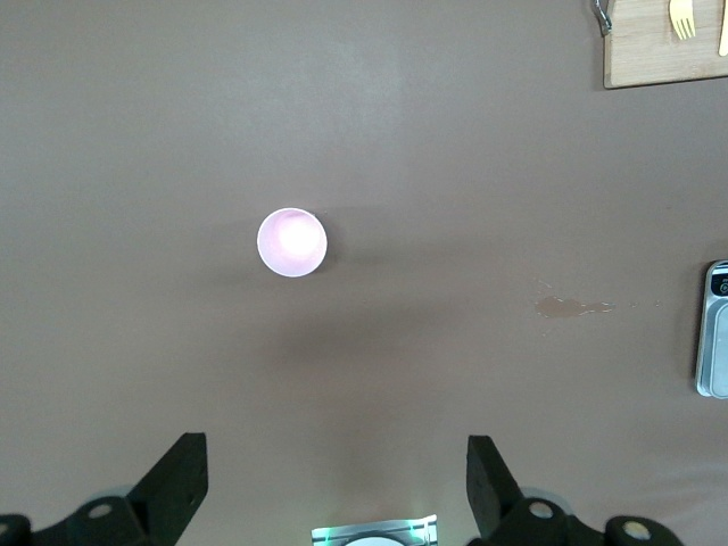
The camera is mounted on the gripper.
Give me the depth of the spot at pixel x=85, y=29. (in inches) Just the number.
19.4
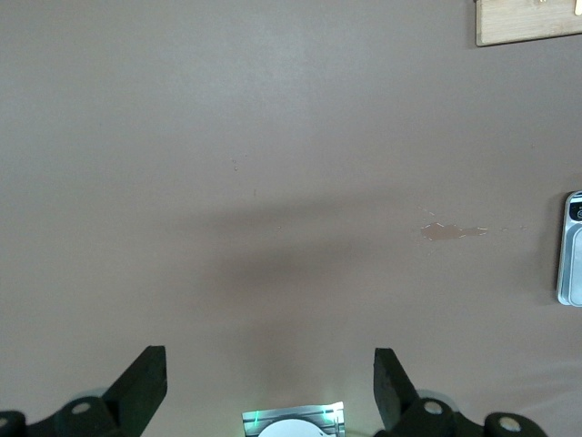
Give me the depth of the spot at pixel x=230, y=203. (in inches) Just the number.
22.3
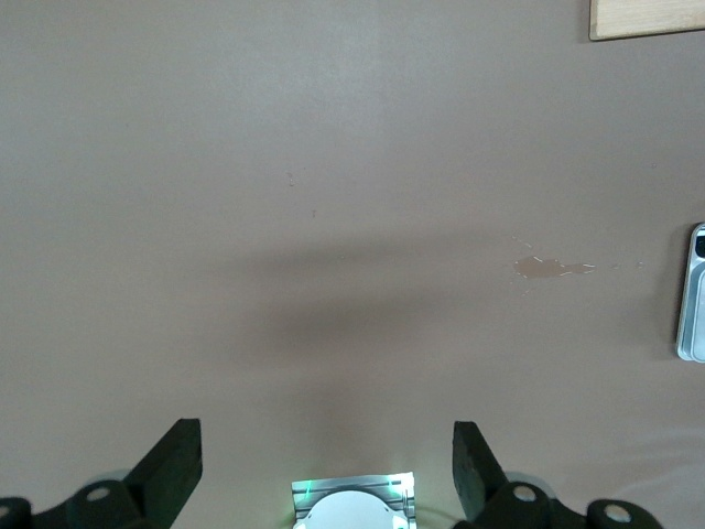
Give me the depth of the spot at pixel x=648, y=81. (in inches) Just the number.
20.6
